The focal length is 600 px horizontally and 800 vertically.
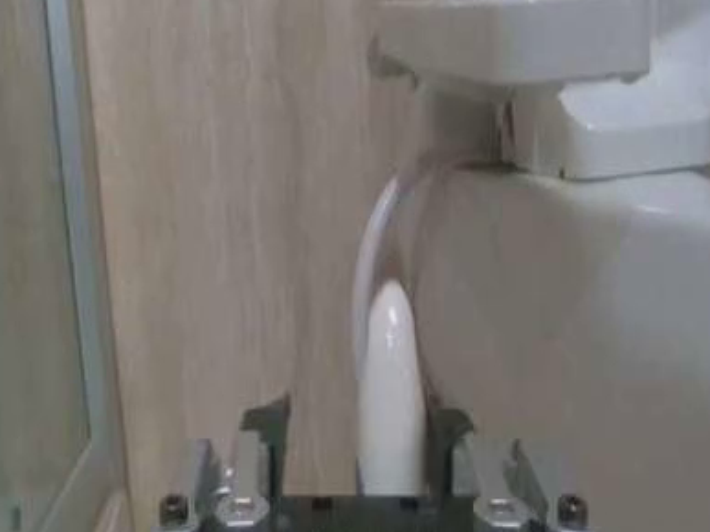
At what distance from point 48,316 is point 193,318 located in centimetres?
16.2

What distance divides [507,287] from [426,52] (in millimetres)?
122

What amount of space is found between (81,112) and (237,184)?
0.19m

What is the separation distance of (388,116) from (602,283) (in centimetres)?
45.3

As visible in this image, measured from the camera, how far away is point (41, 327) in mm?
662

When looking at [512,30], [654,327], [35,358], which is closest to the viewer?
[512,30]

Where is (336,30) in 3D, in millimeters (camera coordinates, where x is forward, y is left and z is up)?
(699, 26, 210)

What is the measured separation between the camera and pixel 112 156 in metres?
0.67

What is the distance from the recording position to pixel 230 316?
0.71m

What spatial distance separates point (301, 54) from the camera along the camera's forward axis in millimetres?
696

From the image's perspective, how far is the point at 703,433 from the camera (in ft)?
0.81

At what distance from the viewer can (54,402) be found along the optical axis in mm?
667

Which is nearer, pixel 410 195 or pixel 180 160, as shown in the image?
pixel 410 195

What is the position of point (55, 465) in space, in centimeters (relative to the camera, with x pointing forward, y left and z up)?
(64.8, 33.4, -16.6)

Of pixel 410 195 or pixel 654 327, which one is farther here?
pixel 410 195

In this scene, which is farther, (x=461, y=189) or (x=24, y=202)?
(x=24, y=202)

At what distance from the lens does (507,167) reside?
0.41 m

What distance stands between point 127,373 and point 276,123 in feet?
0.92

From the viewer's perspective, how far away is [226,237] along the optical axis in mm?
696

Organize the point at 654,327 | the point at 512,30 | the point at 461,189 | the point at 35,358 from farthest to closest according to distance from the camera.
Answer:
the point at 35,358 → the point at 461,189 → the point at 654,327 → the point at 512,30

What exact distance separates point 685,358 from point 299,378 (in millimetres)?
526

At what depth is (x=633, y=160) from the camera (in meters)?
0.33

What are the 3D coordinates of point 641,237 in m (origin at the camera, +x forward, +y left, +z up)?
(0.275, -0.128, 0.010)
